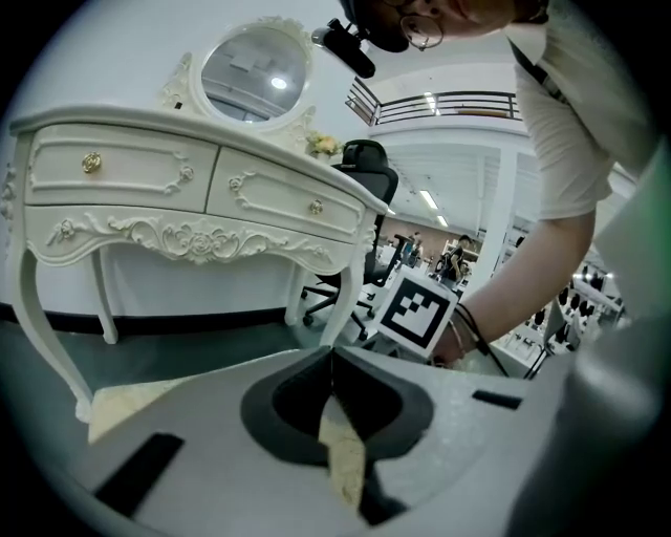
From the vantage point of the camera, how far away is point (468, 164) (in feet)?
6.199

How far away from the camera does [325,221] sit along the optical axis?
0.357 meters

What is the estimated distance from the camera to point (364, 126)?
7.976 ft

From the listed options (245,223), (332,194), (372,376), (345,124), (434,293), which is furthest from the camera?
(345,124)

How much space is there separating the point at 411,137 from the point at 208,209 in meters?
3.016

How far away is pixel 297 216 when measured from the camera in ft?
1.035

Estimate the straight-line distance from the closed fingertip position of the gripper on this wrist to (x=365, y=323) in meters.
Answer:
1.151

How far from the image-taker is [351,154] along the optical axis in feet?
2.376

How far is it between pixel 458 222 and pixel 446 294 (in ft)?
19.825

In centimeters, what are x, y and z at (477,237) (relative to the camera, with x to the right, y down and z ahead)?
(463.7, -97.2, 409.0)

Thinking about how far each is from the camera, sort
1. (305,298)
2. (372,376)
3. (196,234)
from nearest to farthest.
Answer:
(372,376) < (196,234) < (305,298)

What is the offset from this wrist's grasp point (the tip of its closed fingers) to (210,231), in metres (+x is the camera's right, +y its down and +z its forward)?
(-0.222, -0.115, 0.115)

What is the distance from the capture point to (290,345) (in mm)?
764

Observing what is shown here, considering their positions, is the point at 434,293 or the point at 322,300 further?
the point at 322,300

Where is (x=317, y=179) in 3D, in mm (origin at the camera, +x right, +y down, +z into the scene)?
(-39, -184, 305)

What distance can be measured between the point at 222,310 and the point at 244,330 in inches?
6.23

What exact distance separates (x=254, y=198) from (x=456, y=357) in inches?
15.37

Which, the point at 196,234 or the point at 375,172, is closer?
the point at 196,234

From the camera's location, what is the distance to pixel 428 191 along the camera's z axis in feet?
11.381

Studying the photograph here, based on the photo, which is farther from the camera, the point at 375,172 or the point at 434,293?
the point at 375,172

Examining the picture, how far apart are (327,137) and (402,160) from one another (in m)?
3.126

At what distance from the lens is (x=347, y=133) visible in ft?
7.675

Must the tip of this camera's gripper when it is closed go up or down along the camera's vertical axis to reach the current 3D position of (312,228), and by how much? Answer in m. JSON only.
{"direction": "up", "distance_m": 0.142}

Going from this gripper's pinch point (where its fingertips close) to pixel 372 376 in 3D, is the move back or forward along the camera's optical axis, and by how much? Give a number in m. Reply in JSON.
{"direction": "back", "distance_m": 0.042}

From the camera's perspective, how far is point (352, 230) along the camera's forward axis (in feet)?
1.365

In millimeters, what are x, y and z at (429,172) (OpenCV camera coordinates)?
(2041, -2071, 2842)

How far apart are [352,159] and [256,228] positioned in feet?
2.312
